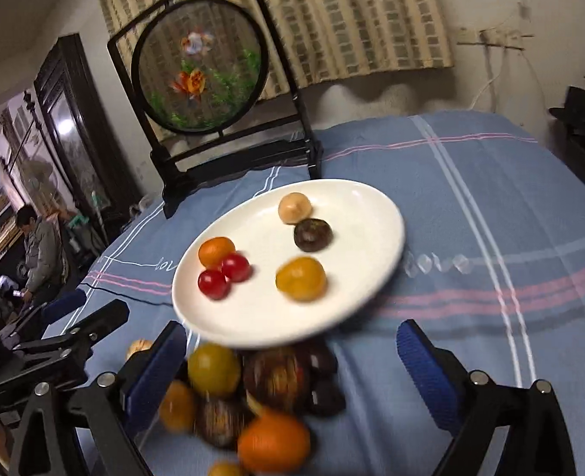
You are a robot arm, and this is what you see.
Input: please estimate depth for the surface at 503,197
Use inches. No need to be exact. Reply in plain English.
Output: Maybe 9 in.
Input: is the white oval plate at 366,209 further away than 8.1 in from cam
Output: yep
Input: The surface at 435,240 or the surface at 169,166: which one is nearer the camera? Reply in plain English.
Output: I'd say the surface at 435,240.
